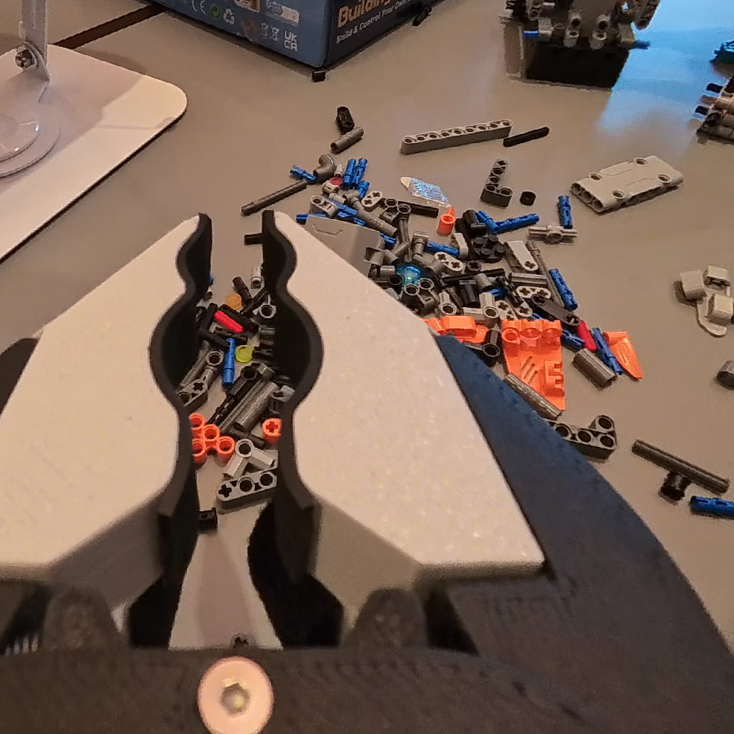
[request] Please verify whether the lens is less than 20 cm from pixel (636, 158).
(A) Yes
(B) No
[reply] B
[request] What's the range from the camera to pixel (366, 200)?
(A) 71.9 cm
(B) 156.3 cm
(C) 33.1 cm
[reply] C
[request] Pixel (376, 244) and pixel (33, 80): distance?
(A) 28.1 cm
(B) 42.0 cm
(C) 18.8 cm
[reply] A
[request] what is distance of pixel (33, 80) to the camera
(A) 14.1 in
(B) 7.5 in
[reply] A
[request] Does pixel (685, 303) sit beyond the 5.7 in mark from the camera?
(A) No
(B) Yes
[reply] B
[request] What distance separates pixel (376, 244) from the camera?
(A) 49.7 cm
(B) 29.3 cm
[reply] B
